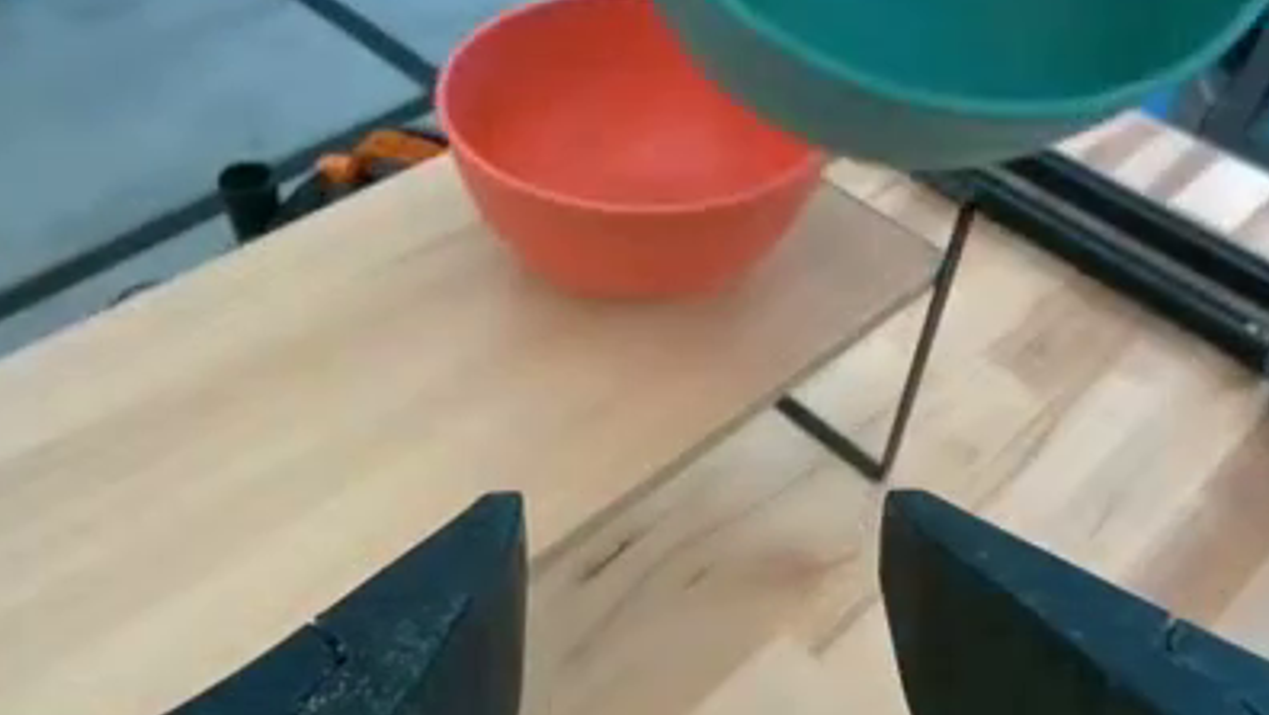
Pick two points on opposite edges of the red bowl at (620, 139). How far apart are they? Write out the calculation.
Physical span ~ 14.2 cm
Opposite edges: (475, 28), (741, 274)
Span in pixels = sqrt((741 - 475)**2 + (274 - 28)**2) = 362 px
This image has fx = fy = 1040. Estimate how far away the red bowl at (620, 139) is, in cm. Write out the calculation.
Depth = focal length * physical span / span in pixels = 1040 * 14.2 / 362 = 40.8 cm
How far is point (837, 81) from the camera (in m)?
0.212
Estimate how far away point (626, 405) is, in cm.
37.7
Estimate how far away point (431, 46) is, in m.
2.492
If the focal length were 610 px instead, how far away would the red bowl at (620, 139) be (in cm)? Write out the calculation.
Depth = focal length * physical span / span in pixels = 610 * 14.2 / 362 = 23.9 cm
